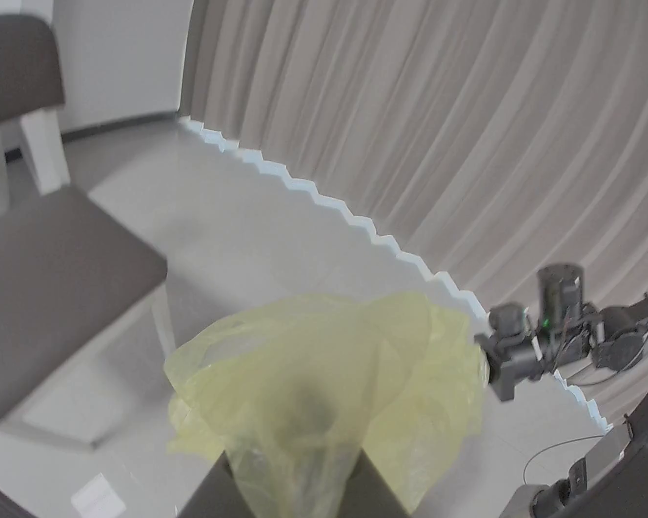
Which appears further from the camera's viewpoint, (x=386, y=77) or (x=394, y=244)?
(x=394, y=244)

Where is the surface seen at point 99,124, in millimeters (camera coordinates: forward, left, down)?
(1150, 1477, -919)

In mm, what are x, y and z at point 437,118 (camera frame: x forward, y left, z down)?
(1051, -547, -642)

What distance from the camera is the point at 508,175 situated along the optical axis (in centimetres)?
99.3

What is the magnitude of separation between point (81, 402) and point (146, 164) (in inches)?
49.59

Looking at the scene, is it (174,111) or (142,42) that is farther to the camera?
(174,111)

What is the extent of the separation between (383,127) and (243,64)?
96.1 centimetres

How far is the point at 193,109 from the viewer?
1.62 m

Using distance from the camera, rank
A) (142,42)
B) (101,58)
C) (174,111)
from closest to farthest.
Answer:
(101,58), (142,42), (174,111)

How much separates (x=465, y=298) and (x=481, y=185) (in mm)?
648

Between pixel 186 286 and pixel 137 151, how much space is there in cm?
110.0

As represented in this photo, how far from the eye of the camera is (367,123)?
1.21m

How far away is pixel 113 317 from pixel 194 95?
197.7 cm

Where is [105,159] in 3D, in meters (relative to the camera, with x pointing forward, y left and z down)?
(1.055, 1.240, -0.576)

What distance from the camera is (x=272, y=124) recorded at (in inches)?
55.35

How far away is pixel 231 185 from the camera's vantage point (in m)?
1.31

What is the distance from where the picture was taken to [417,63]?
954 millimetres

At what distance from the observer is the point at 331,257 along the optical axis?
119.5 cm

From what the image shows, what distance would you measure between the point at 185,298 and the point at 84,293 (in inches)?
21.24

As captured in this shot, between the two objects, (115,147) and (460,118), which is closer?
(460,118)

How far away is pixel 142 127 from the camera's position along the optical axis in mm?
1443

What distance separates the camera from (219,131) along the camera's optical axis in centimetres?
162.3

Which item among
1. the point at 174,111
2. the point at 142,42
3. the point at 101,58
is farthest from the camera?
the point at 174,111
